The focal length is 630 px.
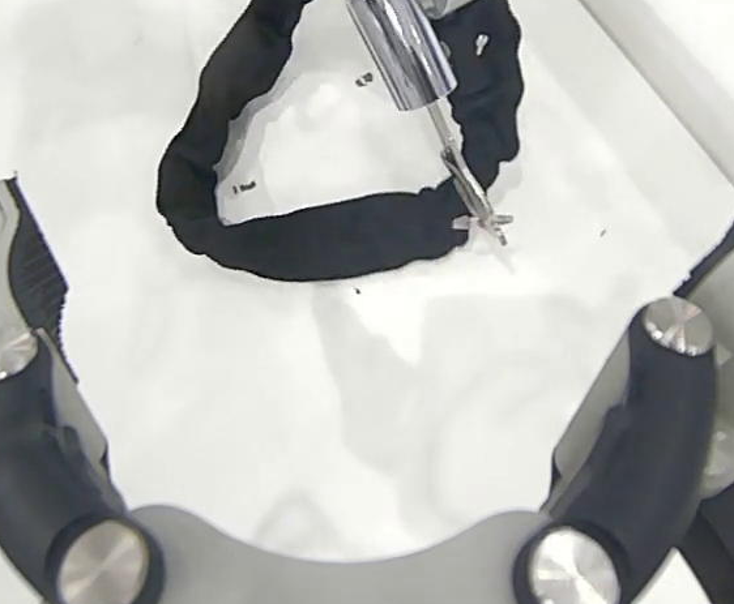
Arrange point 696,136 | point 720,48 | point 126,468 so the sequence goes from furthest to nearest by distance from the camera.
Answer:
point 126,468 → point 696,136 → point 720,48

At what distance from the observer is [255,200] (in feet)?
1.028

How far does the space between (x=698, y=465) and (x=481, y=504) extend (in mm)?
221

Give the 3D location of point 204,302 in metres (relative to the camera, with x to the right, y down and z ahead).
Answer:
(-0.082, 0.000, 0.316)

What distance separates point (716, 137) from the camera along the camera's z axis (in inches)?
9.96

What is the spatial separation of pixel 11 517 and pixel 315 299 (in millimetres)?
236

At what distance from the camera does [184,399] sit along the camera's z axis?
1.032ft

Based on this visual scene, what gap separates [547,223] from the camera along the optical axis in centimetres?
28.5

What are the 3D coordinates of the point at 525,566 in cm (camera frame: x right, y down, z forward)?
(1.5, 2.5, 6.5)

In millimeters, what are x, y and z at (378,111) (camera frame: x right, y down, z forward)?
(3, -94, 303)

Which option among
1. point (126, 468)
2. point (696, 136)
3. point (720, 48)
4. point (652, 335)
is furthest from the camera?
point (126, 468)

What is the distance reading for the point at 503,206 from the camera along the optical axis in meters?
0.289

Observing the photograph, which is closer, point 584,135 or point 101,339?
point 584,135

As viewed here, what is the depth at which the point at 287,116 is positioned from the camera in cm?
31.3

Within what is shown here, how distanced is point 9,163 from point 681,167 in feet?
1.165

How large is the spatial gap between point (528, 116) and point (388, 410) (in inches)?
5.91

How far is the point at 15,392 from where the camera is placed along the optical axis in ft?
0.267

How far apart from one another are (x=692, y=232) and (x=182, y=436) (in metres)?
0.250

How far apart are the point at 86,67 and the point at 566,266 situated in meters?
0.285

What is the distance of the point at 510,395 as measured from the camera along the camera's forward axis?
0.285 m

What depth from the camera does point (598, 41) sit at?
284 mm

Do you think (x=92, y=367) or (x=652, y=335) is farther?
(x=92, y=367)

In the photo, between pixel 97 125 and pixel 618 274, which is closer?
pixel 618 274
